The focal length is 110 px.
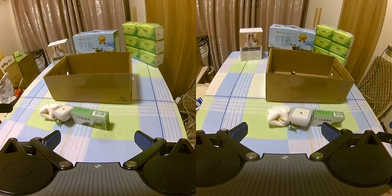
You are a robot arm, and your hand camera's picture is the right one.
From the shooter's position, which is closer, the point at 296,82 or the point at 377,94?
the point at 296,82

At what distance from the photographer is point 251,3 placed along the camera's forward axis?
0.948 meters

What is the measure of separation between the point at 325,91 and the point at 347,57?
480 mm

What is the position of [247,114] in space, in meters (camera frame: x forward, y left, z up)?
(0.364, 0.159, -0.056)

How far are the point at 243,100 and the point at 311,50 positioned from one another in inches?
19.38

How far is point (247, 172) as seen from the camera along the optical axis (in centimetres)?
4.4

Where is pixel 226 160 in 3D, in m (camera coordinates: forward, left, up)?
(0.048, 0.037, -0.036)

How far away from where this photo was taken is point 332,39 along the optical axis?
649 millimetres

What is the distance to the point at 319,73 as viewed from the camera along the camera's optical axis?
603 mm

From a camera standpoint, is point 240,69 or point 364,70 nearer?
point 240,69

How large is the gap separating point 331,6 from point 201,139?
3.473ft

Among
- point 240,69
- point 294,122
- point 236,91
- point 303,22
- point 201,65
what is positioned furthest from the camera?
point 303,22

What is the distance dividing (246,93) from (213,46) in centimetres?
135.7

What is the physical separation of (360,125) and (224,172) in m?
0.493

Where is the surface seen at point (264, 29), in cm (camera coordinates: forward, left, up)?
(126.0, 37.8, 91.5)

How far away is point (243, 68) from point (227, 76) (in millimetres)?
108

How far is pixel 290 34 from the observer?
576mm

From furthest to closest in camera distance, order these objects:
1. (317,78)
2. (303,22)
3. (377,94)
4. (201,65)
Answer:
(303,22) > (201,65) > (377,94) > (317,78)

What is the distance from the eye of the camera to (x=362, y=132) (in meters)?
0.383

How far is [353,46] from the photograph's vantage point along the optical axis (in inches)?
31.03

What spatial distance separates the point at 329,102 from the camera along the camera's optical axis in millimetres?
466

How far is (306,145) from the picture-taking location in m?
0.319

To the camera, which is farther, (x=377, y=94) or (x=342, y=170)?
(x=377, y=94)
